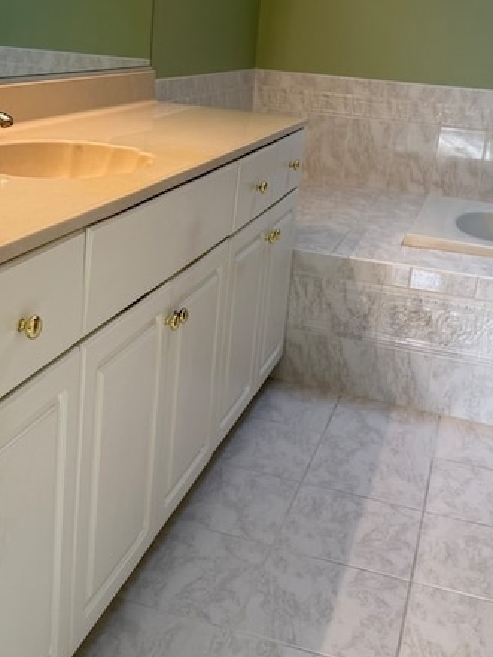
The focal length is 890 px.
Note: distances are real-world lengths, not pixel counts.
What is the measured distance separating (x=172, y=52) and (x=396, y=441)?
139 cm

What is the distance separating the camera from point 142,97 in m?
2.55

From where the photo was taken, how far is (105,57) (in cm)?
233

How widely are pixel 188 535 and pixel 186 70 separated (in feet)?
5.42

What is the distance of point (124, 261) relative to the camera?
4.47 feet

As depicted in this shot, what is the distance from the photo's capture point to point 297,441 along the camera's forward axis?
2473 mm

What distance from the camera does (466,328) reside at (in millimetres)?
2657

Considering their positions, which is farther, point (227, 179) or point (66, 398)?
point (227, 179)

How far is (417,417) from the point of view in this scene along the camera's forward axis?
2.70 meters

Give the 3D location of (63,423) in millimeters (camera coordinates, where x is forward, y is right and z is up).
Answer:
(1248, -255, -131)

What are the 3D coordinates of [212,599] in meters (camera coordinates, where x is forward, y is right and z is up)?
(1.79, -0.07, -0.52)

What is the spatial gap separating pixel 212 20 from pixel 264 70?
691 mm

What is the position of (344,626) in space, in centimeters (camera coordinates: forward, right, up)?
(176, 19, -56)

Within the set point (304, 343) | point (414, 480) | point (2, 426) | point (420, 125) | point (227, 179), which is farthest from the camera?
point (420, 125)

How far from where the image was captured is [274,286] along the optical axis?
8.19ft

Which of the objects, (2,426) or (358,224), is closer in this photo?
(2,426)

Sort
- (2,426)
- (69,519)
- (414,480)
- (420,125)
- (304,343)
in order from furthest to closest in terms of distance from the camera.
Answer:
(420,125) > (304,343) > (414,480) > (69,519) > (2,426)

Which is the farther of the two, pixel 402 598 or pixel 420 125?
pixel 420 125

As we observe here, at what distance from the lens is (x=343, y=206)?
3.42 meters

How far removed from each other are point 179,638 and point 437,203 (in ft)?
7.54

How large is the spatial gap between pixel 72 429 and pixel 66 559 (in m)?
0.21

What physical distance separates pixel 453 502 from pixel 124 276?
123 centimetres

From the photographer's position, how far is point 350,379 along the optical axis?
278 centimetres
